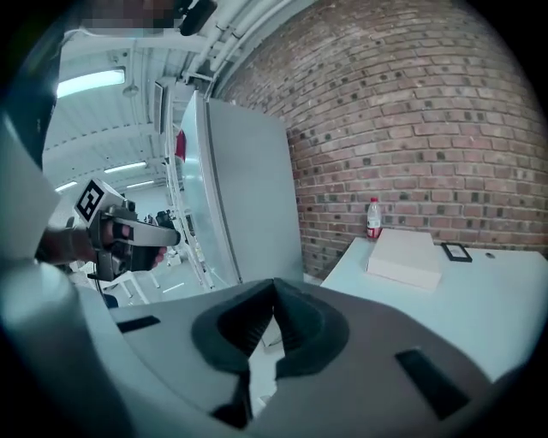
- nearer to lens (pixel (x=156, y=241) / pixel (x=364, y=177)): Pixel (x=156, y=241)
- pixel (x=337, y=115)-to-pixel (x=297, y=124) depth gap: 0.178 m
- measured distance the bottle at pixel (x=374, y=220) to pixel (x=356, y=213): 0.124 m
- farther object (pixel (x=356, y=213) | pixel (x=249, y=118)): Pixel (x=356, y=213)
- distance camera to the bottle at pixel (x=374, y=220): 0.521 m
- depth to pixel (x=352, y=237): 0.684 m
